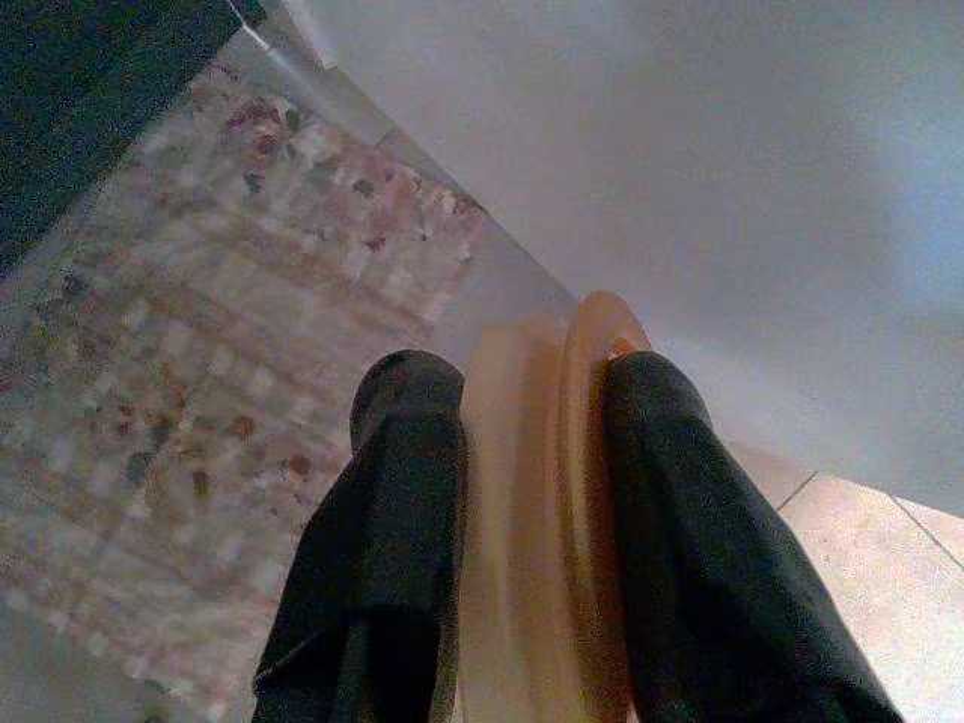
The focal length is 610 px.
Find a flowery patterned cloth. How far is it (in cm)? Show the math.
Location: (256, 255)
Edge pixels: (66, 631), (339, 130)
Size in pixels = √((339 − 66)² + (631 − 130)²) = 571 px
True size ≈ 63.7 cm
Distance = focal length × true size ÷ size in pixels = 610 × 63.7 ÷ 571 = 68.1 cm
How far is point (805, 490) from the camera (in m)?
0.66
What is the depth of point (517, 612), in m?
0.07
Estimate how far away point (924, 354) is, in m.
0.21
